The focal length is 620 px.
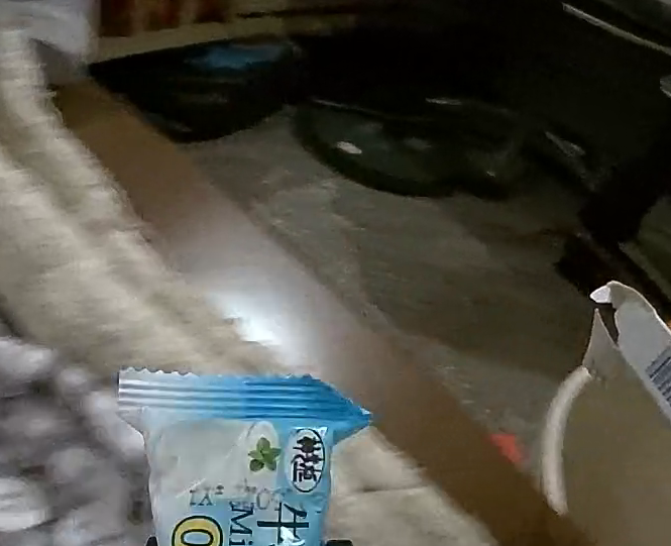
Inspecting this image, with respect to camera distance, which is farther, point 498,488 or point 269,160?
point 269,160

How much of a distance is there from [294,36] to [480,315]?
640 millimetres

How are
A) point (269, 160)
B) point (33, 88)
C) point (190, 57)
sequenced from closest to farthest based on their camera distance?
point (33, 88) < point (190, 57) < point (269, 160)

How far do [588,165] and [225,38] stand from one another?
814 millimetres

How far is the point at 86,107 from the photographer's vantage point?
0.351 meters

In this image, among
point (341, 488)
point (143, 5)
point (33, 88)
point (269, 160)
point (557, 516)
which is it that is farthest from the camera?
point (269, 160)

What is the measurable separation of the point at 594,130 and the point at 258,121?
2.422 ft

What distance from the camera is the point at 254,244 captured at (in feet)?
0.963

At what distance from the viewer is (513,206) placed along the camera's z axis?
4.177ft

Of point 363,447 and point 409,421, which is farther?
point 409,421

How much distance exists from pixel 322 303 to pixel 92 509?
134 millimetres

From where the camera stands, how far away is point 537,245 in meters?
1.191

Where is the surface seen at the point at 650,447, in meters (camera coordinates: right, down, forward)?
(0.277, 0.134, 0.476)

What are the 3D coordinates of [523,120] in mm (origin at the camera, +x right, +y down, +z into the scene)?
(420, -352, 1328)

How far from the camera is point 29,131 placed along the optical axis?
0.237m

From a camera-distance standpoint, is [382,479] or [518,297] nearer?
[382,479]

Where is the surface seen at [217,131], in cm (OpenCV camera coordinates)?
(-21.6, -27.5, 115.7)

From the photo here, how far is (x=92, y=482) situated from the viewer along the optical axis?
0.182m

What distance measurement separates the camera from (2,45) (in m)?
0.266

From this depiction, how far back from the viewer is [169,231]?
11.25 inches

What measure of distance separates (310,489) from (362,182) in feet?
3.607

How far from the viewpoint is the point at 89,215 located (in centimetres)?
22.7

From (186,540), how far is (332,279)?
2.870ft
